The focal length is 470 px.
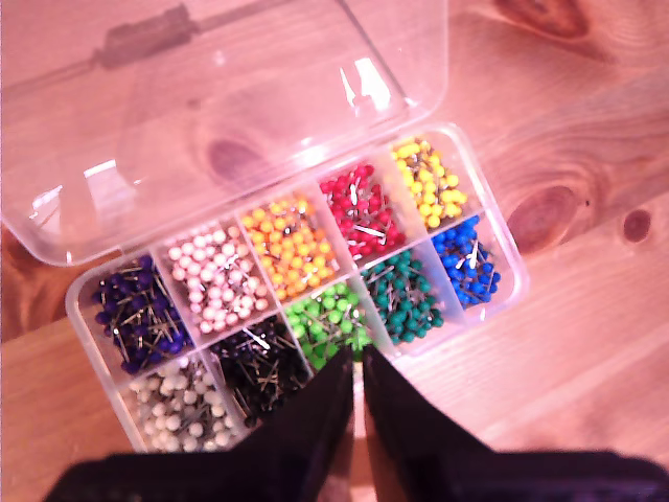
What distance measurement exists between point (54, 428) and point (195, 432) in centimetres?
4.2

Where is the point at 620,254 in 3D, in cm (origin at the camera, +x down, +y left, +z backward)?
(-0.1, -10.6, -18.0)

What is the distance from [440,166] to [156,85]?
3.71 inches

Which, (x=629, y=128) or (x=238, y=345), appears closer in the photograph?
(x=238, y=345)

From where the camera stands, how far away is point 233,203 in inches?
5.79

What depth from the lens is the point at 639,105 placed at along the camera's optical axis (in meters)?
0.185

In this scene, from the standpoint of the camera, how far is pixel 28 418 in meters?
0.138

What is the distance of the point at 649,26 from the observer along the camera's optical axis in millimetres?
188

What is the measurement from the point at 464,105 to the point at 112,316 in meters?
0.135

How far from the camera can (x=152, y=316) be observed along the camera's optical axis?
13.7 centimetres

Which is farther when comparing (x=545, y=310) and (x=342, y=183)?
(x=545, y=310)

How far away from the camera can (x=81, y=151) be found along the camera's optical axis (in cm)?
14.4

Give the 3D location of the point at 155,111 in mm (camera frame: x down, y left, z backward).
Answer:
(-46, 58, -149)

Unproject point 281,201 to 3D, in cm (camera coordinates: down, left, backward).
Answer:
(-1.7, 1.9, -14.6)

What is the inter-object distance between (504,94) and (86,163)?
0.471 feet

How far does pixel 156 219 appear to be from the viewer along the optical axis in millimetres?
144

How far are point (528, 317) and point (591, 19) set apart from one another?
11.7 centimetres

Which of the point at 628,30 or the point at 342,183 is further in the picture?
the point at 628,30

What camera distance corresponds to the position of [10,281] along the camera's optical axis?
139 mm

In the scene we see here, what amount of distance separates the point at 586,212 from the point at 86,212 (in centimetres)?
17.2

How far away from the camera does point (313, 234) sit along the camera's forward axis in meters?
0.147
